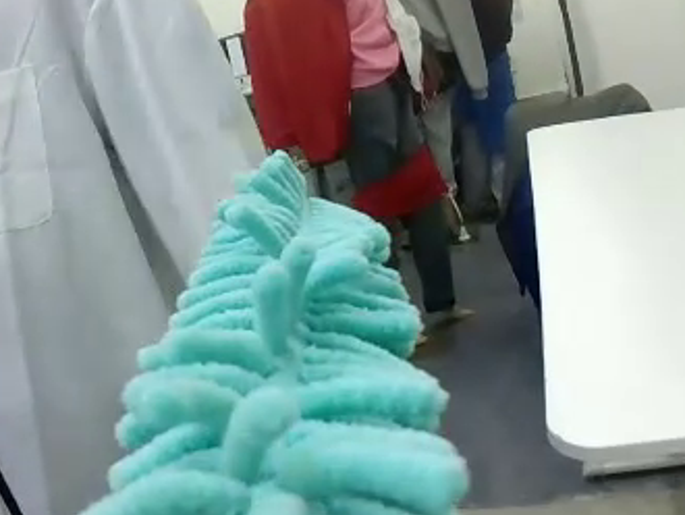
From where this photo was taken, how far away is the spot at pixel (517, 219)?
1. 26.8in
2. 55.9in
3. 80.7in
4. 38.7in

3. 80.7in

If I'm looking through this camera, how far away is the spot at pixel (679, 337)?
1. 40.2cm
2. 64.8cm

2. 64.8cm

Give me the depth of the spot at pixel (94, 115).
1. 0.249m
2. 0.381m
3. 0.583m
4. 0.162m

3. 0.583m

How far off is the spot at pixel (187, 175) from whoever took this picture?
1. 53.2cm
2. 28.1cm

1. 53.2cm

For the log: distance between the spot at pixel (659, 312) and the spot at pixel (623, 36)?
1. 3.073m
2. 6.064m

1. 3.073m

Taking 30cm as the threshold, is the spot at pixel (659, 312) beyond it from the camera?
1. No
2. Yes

2. Yes

